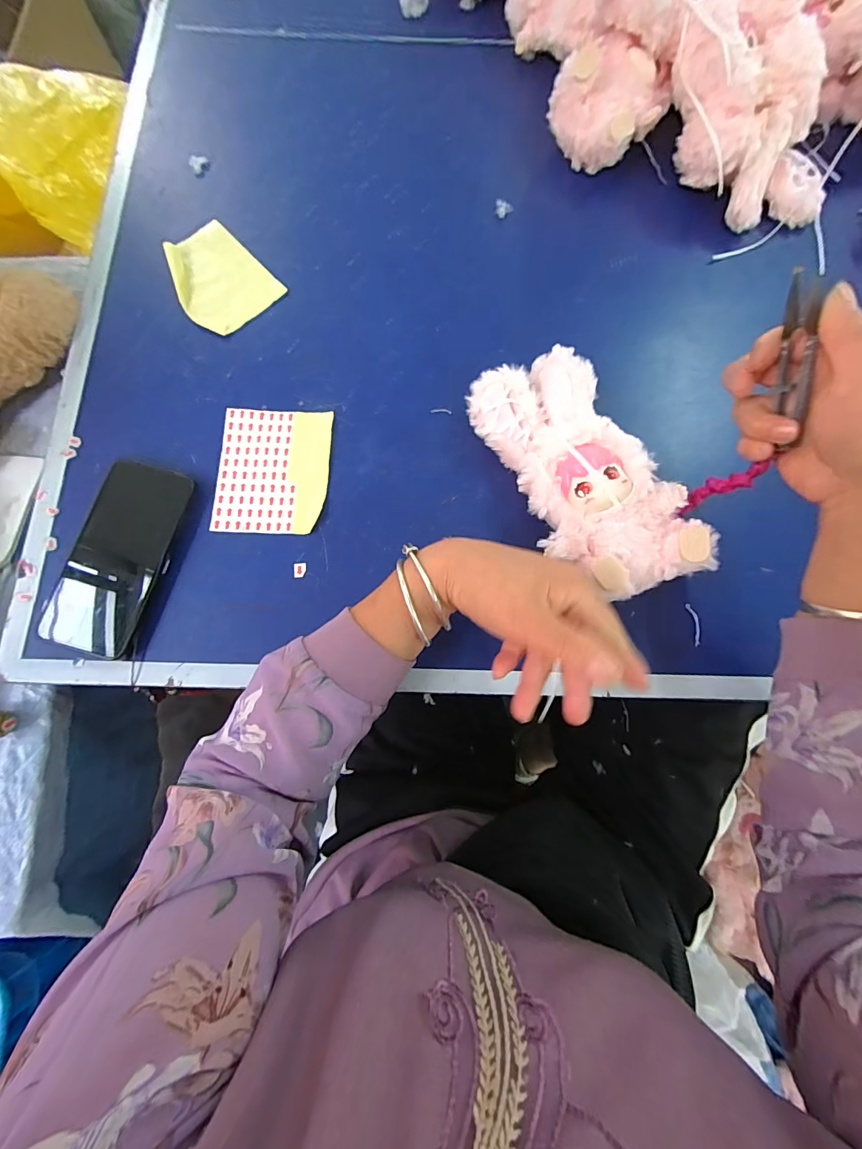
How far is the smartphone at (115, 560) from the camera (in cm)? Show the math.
Opposite edges: (157, 466), (76, 651)
Actual span across the line of sight ≈ 17.4 cm
Span in the image = √((157 − 76)² + (651 − 466)²) = 202 px
Focal length ≈ 430 px
Depth = focal length × actual span / span in the image = 430 × 17.4 / 202 = 37.0 cm
